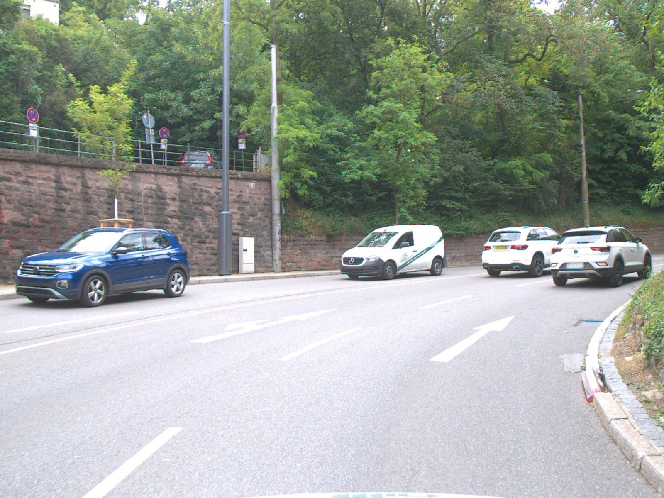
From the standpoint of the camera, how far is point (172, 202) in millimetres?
25140

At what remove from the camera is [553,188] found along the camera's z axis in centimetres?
3800

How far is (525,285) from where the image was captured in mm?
19012

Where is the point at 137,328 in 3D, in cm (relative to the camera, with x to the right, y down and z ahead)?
(-319, 124, 1107)

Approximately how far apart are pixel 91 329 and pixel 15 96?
22064 millimetres

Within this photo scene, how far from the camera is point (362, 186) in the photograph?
3310 centimetres

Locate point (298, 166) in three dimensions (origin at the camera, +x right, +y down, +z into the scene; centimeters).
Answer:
(-155, -360, 3062)

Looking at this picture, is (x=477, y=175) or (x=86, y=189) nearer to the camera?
(x=86, y=189)

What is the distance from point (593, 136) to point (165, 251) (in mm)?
33326

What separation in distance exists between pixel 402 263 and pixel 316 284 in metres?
3.80

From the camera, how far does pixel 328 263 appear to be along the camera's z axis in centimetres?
3081

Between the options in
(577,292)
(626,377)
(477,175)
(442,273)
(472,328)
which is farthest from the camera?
(477,175)

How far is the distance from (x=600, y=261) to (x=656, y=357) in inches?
420

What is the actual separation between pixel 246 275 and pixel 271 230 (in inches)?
166

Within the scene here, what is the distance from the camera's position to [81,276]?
44.6 ft

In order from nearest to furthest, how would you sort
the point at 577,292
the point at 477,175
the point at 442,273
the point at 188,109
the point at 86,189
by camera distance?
the point at 577,292, the point at 86,189, the point at 442,273, the point at 477,175, the point at 188,109

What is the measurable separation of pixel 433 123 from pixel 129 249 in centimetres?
2886

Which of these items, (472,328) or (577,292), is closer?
(472,328)

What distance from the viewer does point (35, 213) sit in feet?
67.3

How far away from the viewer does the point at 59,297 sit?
44.7 ft

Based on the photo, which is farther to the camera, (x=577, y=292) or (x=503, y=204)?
(x=503, y=204)

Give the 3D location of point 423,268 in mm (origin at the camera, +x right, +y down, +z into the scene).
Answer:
(3292, 669, 23984)

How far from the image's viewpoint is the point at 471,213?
37.3 meters
